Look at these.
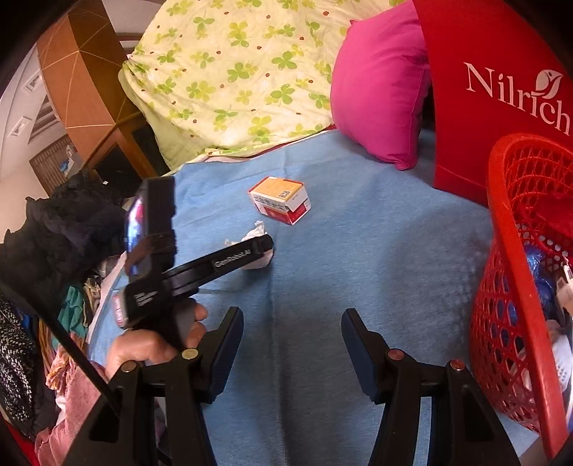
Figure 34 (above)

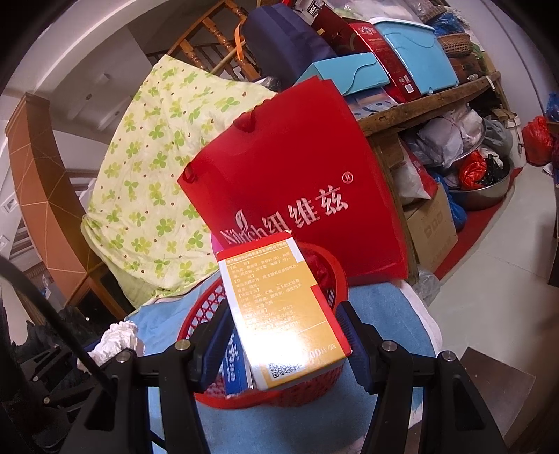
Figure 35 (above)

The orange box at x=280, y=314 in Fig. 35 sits 0.099 metres from the camera.
